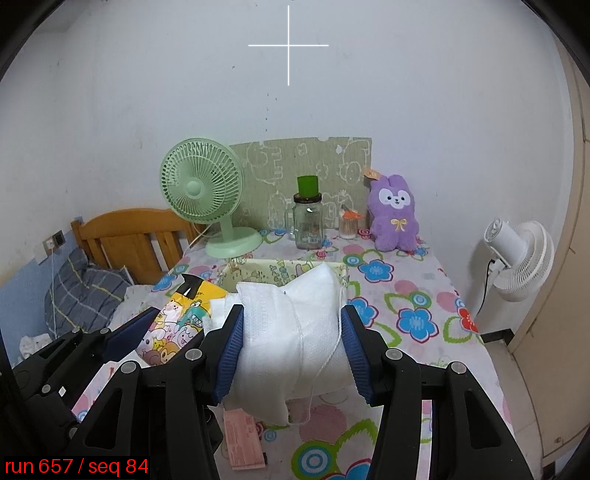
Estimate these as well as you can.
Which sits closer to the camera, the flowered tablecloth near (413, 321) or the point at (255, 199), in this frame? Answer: the flowered tablecloth near (413, 321)
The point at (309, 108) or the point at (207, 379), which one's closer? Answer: the point at (207, 379)
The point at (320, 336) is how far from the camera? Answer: ~10.0 cm
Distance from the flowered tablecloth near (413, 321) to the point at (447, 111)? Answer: ~61.2 cm
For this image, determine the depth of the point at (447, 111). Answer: ~46.4 cm
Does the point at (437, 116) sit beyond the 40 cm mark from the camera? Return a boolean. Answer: true
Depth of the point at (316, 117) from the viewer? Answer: ~55.4 cm
